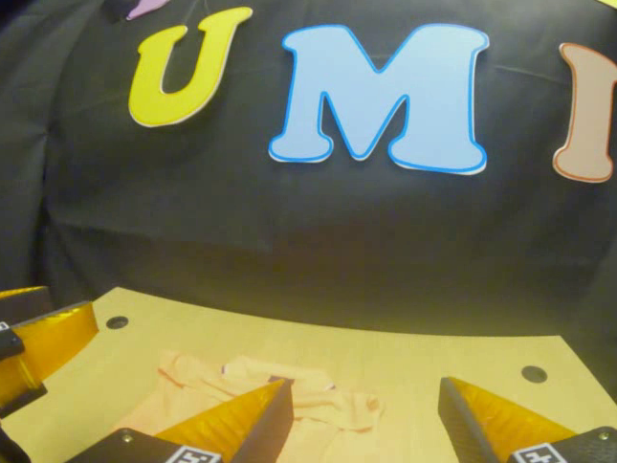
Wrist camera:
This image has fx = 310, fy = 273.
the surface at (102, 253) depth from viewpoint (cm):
67.9
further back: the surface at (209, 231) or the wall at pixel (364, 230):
surface at (209, 231)
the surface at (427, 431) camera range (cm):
30.7
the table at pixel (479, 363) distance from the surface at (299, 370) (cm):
32.2
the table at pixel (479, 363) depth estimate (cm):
43.7
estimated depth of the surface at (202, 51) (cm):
48.4
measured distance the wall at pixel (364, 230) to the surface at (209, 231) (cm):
29.8
